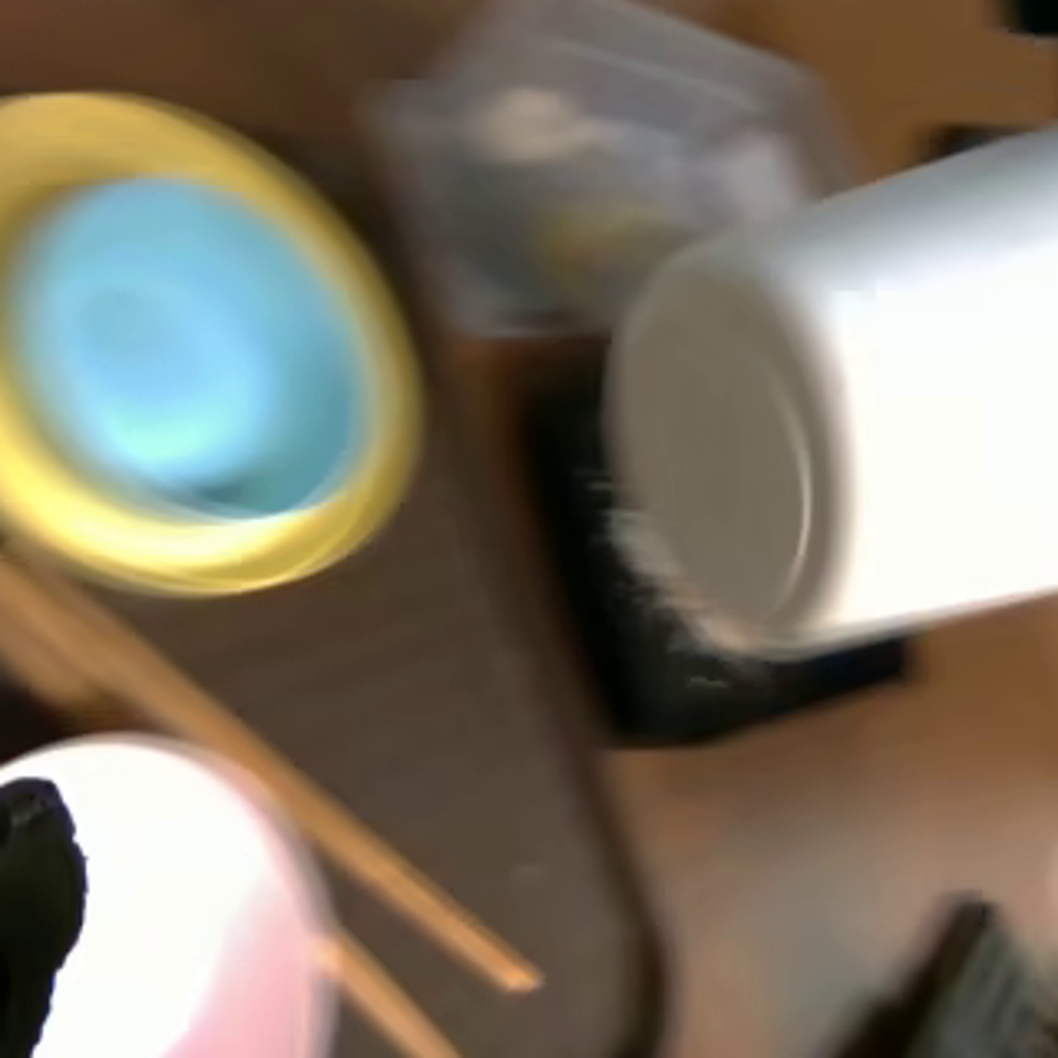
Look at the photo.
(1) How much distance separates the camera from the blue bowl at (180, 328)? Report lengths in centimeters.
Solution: I'd estimate 37.1 cm.
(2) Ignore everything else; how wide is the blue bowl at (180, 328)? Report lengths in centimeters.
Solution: About 11.2 cm.
